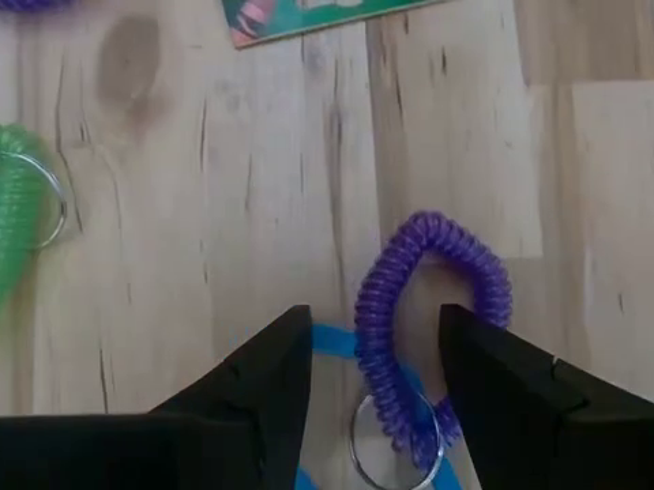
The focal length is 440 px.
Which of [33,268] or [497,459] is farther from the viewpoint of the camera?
[33,268]

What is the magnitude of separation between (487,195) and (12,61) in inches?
5.32

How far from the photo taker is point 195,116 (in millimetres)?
120

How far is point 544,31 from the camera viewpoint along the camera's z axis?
0.126 meters

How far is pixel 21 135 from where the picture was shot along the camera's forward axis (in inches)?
4.65

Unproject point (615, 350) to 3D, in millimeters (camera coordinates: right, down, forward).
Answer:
(78, 28, 115)

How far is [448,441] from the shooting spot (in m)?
0.110

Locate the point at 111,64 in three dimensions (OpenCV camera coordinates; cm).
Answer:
(-5.9, -5.0, 12.1)

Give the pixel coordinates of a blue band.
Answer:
(333,339)

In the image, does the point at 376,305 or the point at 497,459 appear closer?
the point at 497,459

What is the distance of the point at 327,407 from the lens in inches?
4.39

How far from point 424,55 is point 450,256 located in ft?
0.193

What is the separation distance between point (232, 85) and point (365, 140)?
0.040m

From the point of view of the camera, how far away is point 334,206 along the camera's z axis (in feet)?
0.387

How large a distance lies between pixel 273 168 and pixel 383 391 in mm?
65

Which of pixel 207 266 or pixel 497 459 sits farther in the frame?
pixel 207 266

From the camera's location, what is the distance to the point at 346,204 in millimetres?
118

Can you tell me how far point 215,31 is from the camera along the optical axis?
0.123 meters
